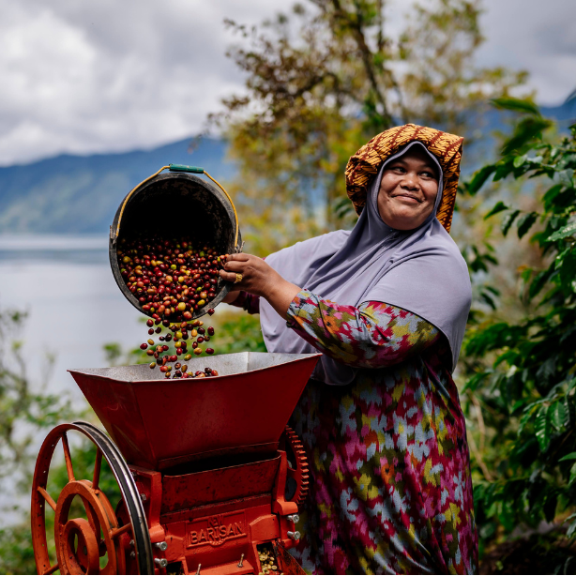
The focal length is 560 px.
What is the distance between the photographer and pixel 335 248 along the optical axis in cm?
203

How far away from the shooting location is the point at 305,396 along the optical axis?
74.8 inches

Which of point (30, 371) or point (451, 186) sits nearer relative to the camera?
point (451, 186)

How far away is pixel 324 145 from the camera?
5844mm

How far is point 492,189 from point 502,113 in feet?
4.78

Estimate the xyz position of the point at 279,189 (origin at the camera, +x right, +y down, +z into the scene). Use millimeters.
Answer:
(-144, -1599, 9102)

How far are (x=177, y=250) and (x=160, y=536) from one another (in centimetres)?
86

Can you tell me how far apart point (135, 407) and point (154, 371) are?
541 mm

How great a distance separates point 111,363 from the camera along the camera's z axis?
5.25 metres

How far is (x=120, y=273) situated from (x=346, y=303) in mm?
691

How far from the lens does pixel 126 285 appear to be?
64.9 inches

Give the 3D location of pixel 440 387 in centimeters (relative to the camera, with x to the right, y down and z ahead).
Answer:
(48, 31, 177)

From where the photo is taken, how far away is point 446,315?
1604 millimetres

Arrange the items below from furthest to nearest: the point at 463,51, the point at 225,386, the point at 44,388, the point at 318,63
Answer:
1. the point at 463,51
2. the point at 44,388
3. the point at 318,63
4. the point at 225,386

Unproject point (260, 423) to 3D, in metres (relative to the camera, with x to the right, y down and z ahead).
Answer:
(-0.07, 0.36, 1.52)

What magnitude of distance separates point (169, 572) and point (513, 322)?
4.10 m

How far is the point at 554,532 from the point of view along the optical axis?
2830mm

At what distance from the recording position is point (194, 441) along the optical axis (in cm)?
145

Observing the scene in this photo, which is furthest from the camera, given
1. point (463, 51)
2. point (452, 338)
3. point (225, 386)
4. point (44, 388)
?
point (463, 51)

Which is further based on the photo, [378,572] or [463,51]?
[463,51]

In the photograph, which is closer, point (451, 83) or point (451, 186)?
point (451, 186)

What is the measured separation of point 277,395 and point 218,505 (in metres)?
0.34

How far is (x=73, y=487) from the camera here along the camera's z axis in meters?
1.49
